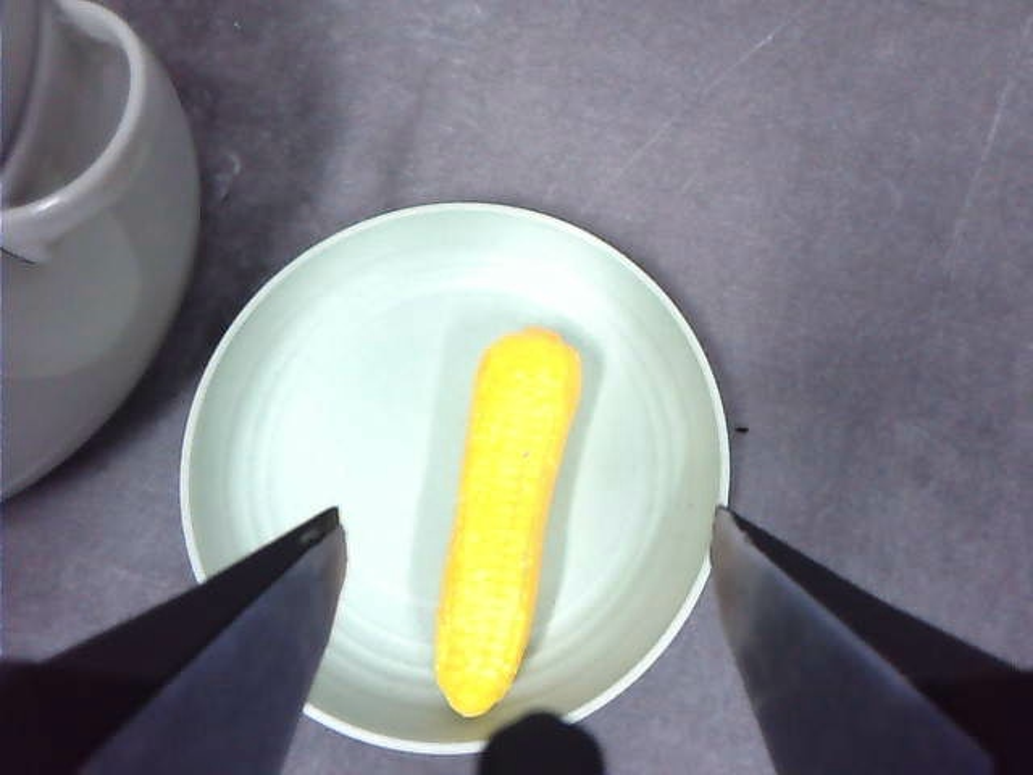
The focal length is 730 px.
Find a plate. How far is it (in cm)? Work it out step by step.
Pixel: (331, 402)
Endpoints: (291, 263), (631, 682)
Size in pixels = √((631 - 291)² + (682 - 263)²) = 540 px
Actual size ≈ 19.9 cm
Depth = focal length × actual size / size in pixels = 730 × 19.9 / 540 = 26.9 cm
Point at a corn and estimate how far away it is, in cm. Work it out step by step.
Pixel: (528, 375)
Endpoints: (462, 713), (539, 329)
Size in pixels = √((539 - 462)² + (713 - 329)²) = 392 px
Actual size ≈ 13.4 cm
Depth = focal length × actual size / size in pixels = 730 × 13.4 / 392 = 25.0 cm
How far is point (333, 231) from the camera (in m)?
0.319
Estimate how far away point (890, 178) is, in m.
0.317
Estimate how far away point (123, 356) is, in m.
0.262
